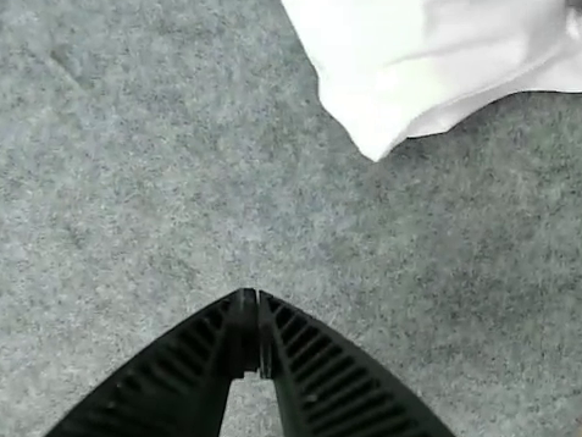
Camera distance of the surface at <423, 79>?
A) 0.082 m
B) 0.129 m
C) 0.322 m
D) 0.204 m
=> D
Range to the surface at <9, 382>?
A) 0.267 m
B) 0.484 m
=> A
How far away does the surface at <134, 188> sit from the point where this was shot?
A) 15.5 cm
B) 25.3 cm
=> B
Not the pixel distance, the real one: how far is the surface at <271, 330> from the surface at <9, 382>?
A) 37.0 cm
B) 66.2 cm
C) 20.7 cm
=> C
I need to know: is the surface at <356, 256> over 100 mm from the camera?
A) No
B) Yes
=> B
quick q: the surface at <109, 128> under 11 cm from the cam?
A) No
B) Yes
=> A
